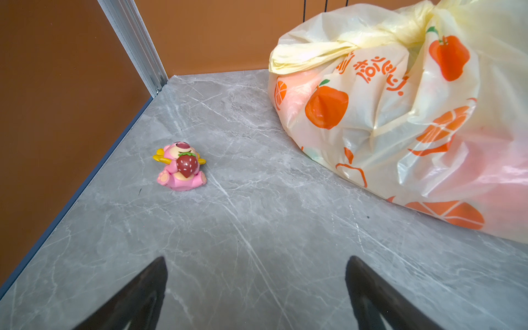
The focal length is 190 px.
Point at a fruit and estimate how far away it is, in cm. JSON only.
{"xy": [325, 109], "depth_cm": 18.8}
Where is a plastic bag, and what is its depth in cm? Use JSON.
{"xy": [396, 91], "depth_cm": 15.8}
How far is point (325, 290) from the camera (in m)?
0.141
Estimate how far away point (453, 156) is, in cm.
13.0
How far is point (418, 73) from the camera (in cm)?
15.4
